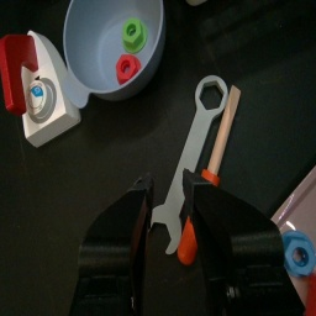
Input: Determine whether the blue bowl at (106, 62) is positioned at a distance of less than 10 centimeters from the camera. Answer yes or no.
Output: no
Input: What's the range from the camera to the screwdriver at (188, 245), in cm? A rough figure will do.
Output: Approximately 21 centimeters.
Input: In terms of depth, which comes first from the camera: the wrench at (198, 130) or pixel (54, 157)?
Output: I'd say the wrench at (198, 130).
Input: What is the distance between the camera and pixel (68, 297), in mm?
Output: It's roughly 253 millimeters from the lens.
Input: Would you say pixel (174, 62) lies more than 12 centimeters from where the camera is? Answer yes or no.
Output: yes
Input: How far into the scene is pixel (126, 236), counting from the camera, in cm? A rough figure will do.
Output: About 7 centimeters.
